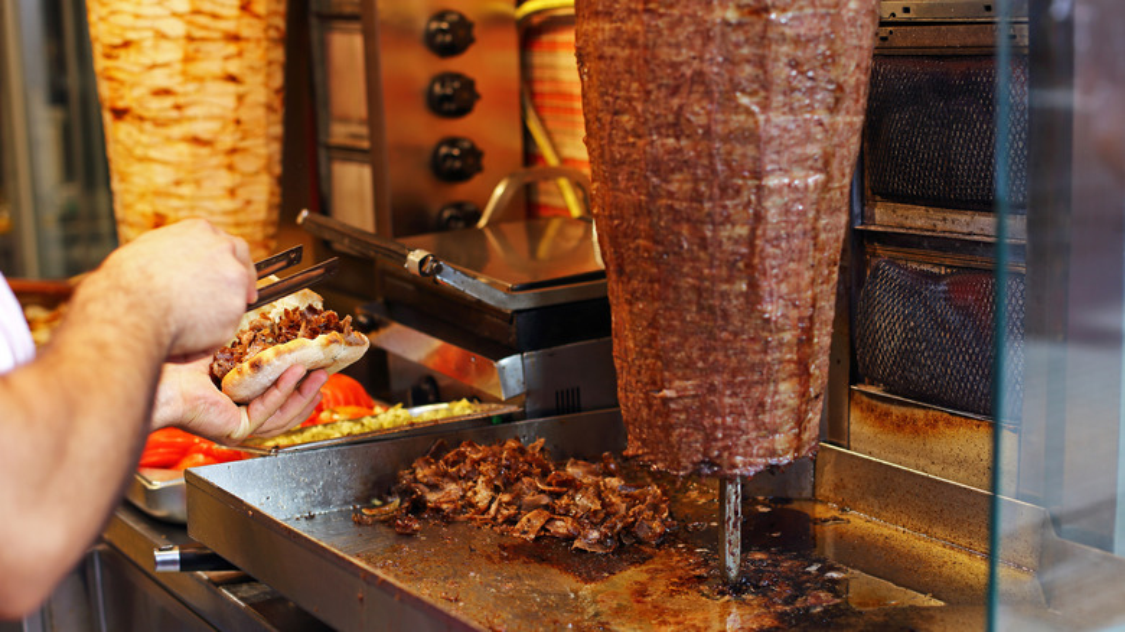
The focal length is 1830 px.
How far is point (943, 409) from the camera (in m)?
1.667
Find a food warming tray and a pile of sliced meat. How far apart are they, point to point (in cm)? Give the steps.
Food warming tray: at (544, 577), depth ≈ 165.3 cm
Pile of sliced meat: at (527, 497), depth ≈ 179.0 cm
Difference across the image ≈ 6.2 cm
Depth difference = 179.0 − 165.3 = 13.7 cm
Total distance = √(difference across the image² + depth difference²) = √(6.2² + 13.7²) = 15.0 cm
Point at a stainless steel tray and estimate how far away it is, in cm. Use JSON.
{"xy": [172, 484], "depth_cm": 198.5}
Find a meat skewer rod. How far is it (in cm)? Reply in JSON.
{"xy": [730, 527], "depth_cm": 158.8}
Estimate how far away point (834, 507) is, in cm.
178.1
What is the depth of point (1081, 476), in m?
1.330
